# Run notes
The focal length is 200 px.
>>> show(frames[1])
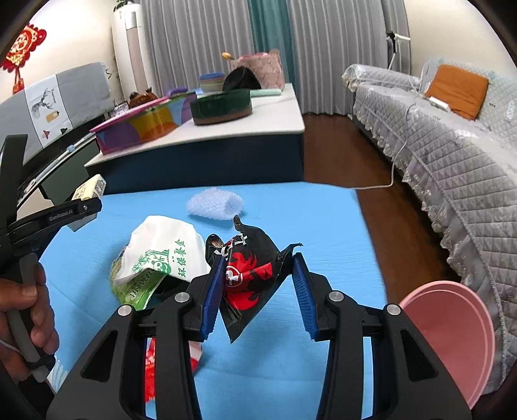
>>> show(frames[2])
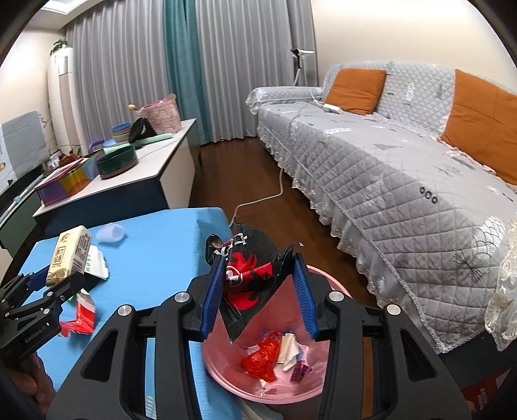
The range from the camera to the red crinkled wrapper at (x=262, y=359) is 36 centimeters.
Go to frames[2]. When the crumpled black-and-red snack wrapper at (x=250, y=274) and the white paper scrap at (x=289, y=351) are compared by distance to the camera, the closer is the crumpled black-and-red snack wrapper.
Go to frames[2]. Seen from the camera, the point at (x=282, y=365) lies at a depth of 38 centimeters.
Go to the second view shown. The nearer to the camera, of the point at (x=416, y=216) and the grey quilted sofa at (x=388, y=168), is the point at (x=416, y=216).
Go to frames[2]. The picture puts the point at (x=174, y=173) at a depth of 59 centimeters.
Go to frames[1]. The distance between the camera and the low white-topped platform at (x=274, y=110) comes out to 43 centimeters.
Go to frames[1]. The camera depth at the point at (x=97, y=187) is 20 centimeters.
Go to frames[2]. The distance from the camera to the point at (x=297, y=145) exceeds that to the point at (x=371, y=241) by 40 centimeters.
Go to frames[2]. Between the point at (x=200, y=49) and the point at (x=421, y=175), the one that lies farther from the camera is the point at (x=200, y=49).
